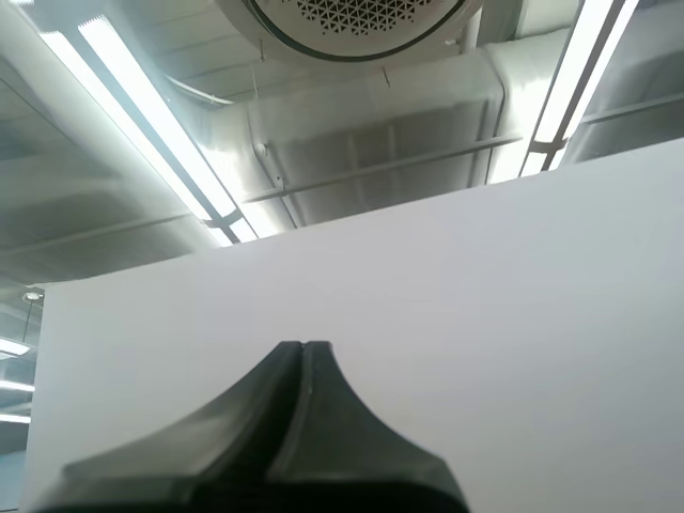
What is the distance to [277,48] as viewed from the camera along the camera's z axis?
5.064 feet

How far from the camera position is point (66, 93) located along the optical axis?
1.810m

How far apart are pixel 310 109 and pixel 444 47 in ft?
2.713

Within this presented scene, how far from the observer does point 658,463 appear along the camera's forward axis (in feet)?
1.494

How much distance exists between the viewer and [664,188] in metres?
0.595

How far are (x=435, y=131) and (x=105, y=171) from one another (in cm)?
185.7

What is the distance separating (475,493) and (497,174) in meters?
2.637

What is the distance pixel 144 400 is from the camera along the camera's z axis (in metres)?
0.570

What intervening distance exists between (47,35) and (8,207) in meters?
1.424

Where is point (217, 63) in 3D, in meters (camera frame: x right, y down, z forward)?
(-0.773, -1.125, 2.416)

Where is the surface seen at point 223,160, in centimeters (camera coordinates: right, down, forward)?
(-69.1, -52.1, 228.1)

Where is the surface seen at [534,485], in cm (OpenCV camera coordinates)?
(20.8, 25.9, 46.3)

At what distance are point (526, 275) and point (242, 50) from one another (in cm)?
232.4

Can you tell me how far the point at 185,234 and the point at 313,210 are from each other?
0.907 m

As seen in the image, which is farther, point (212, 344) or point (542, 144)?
point (542, 144)

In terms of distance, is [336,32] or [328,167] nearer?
[336,32]

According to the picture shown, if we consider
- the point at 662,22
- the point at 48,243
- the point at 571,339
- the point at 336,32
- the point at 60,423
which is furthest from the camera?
the point at 48,243

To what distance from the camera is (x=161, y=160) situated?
1.954m

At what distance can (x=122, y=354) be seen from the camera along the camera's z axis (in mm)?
604

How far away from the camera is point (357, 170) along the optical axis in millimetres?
2546

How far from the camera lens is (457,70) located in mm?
2223

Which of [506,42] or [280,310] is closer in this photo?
[280,310]

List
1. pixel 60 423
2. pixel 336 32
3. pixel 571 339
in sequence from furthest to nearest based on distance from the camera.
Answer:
pixel 336 32 → pixel 60 423 → pixel 571 339
